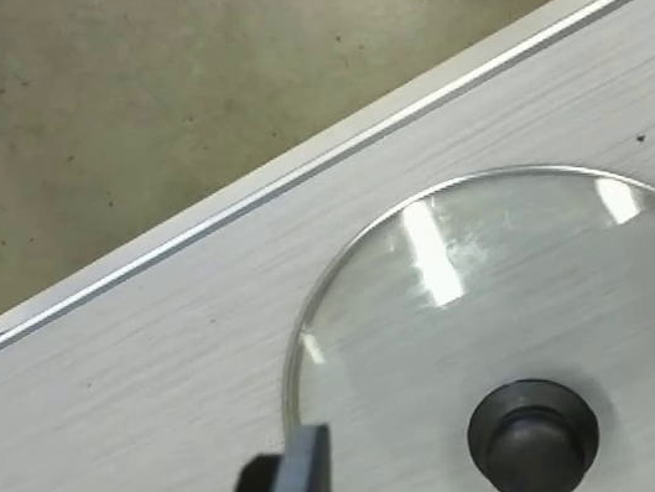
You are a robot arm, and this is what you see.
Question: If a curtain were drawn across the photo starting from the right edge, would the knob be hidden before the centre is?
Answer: Yes

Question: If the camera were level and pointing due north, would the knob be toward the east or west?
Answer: East

